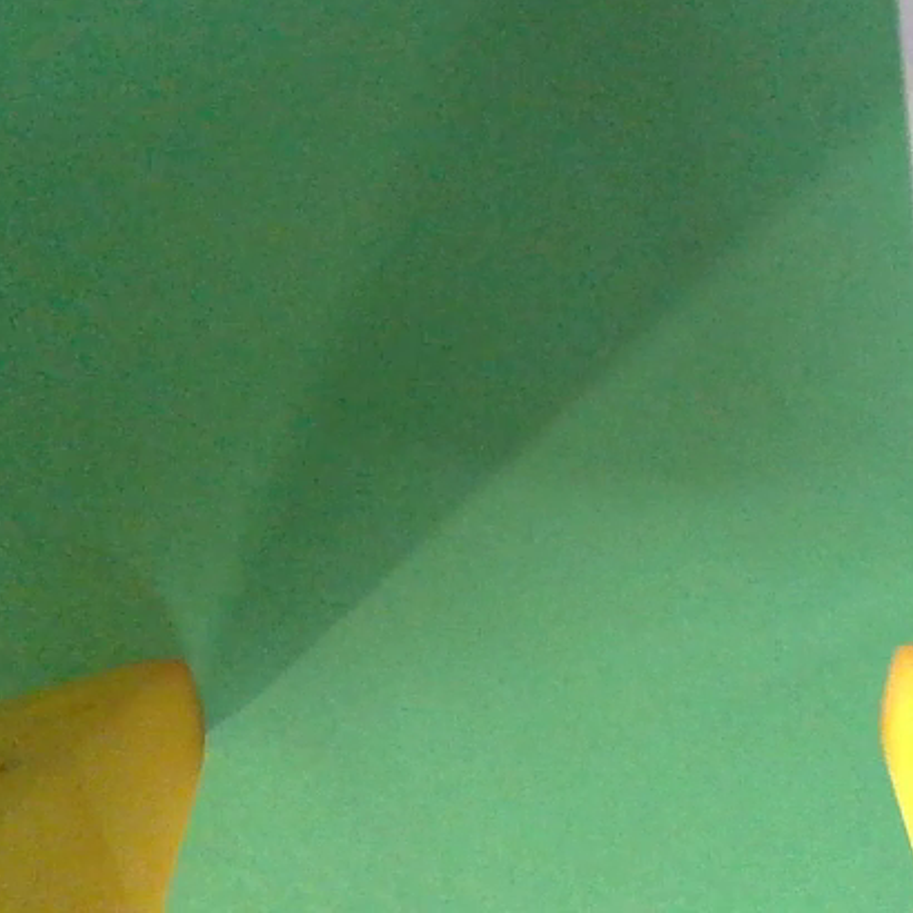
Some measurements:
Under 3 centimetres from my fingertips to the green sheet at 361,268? no
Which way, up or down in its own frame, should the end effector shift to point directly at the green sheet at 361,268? up
